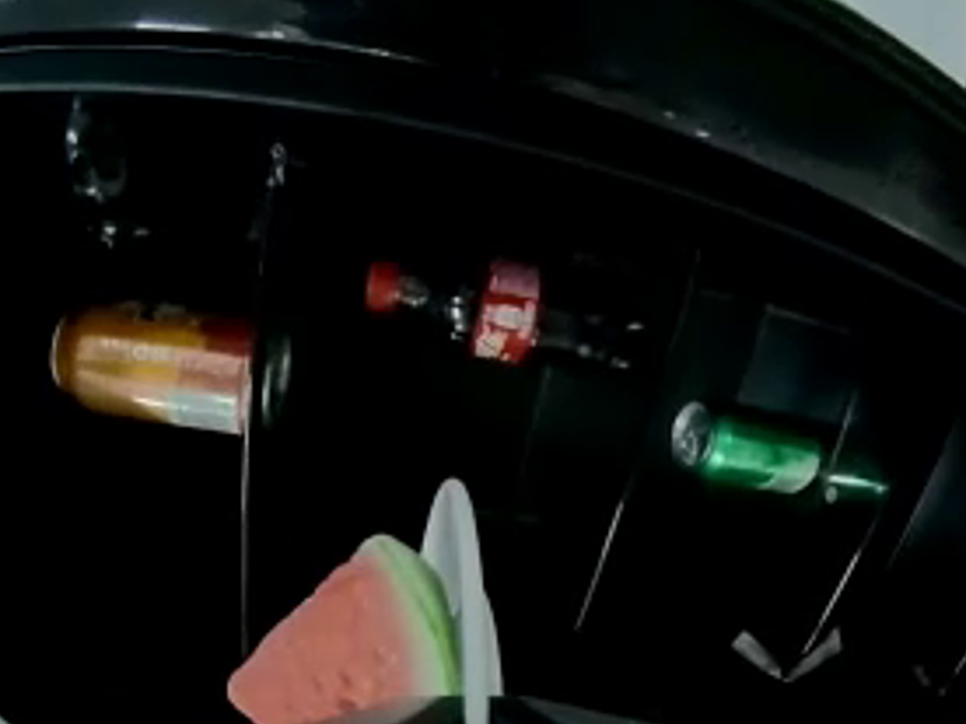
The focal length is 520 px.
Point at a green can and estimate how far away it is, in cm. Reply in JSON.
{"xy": [736, 452], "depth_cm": 37.1}
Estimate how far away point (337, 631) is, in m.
0.132
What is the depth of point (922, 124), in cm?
11.0
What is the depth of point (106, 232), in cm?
18.7
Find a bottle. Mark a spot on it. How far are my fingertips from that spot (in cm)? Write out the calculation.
Where the fingertips would meet: pixel (447, 680), depth ≈ 10.7 cm
Bottle: pixel (502, 320), depth ≈ 26.7 cm
Ahead = object depth − fingertip depth = 26.7 − 10.7 = 16.0 cm
Right of the fingertips ≈ 1.8 cm
Down from the fingertips ≈ -11.1 cm
Straight-line distance = √(ahead² + right² + down²) = √(16.0² + 1.8² + (-11.1)²) = 19.6 cm
